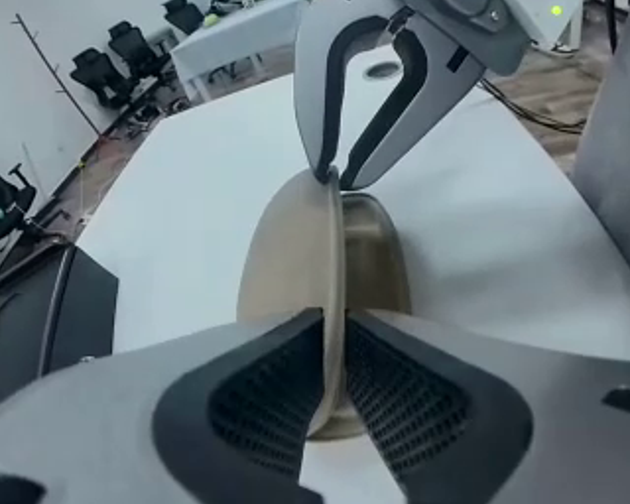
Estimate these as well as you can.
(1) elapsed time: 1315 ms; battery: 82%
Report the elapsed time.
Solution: 1315 ms
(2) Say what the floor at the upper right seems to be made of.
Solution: Wood or wood-look planks
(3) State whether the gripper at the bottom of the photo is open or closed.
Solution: It is mostly closed, with its jaws pinching the edge of a tan object.
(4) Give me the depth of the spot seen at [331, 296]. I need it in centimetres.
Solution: It's about 12.9 cm away.
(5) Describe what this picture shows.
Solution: Two grey robot grippers hold a thin tan object upright over a white table, with another tan piece next to it and office chairs in the background.
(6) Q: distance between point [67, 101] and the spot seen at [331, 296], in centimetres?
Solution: Approximately 395.0 cm.
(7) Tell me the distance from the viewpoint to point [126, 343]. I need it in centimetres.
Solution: That's 25.8 cm.
